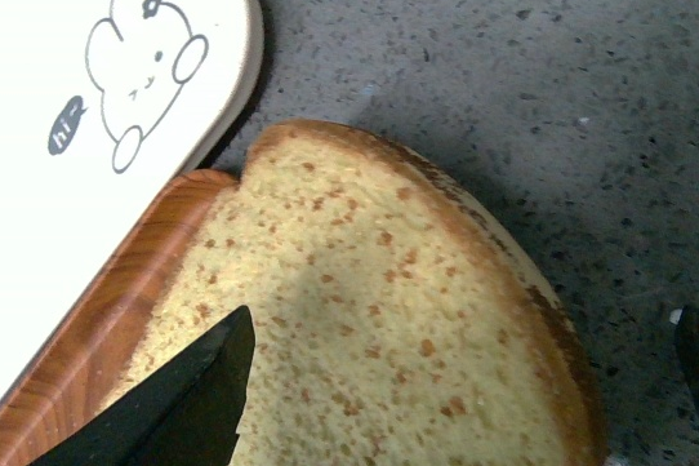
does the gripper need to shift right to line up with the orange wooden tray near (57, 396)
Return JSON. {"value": false}
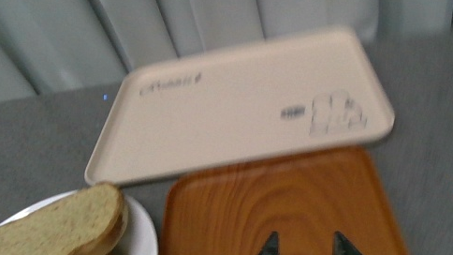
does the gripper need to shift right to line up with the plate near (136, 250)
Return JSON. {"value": false}
